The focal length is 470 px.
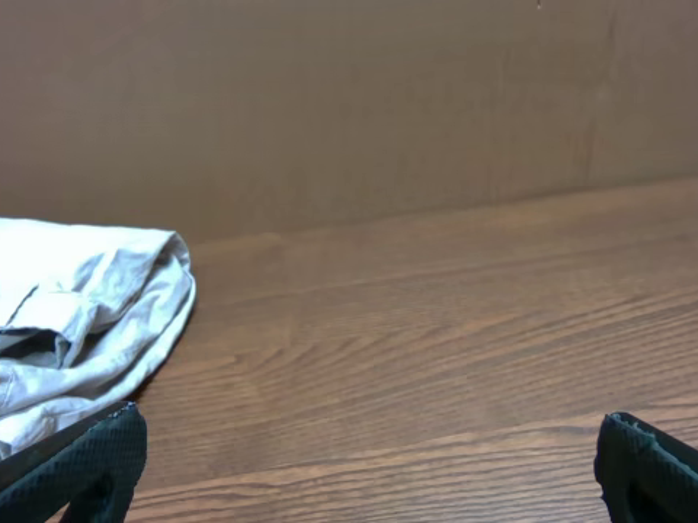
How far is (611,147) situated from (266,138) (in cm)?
45.6

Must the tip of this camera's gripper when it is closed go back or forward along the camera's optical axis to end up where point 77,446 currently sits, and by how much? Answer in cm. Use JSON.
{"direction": "back", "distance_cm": 1.8}

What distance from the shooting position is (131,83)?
1.696 feet

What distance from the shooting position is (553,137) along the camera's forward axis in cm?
60.2

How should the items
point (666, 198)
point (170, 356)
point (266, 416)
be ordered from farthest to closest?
1. point (666, 198)
2. point (170, 356)
3. point (266, 416)

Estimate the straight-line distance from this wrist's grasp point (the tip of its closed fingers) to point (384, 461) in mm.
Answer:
219

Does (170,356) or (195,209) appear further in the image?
(195,209)

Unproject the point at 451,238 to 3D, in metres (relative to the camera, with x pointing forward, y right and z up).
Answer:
(0.556, 0.122, 0.027)

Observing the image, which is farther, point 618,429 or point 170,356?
point 170,356

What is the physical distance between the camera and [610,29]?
1.781 ft

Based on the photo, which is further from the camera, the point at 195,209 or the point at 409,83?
the point at 195,209

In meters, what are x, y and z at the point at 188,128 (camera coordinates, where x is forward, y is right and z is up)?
(0.547, -0.182, 0.151)

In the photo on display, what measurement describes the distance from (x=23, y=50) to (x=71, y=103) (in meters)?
0.061

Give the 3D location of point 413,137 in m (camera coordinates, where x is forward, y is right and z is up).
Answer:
(0.580, 0.081, 0.153)

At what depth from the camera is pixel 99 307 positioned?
36.9 cm

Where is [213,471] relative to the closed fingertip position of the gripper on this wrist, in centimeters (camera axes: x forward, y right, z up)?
(20.8, -9.0, -9.9)

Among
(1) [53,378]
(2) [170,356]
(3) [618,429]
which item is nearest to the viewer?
(3) [618,429]

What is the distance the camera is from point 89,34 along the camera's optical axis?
48.9cm

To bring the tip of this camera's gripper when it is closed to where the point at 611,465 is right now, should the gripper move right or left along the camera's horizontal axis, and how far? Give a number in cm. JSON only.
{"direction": "right", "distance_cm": 4.6}

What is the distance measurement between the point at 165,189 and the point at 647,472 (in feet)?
1.925

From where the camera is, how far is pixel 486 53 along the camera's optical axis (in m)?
0.538

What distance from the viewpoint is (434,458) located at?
0.954 ft

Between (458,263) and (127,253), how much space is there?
0.322 m

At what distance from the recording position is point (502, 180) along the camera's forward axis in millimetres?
623

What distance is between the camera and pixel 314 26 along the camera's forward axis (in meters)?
0.506

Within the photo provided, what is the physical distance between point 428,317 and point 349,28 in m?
0.323

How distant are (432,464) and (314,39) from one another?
1.437 ft
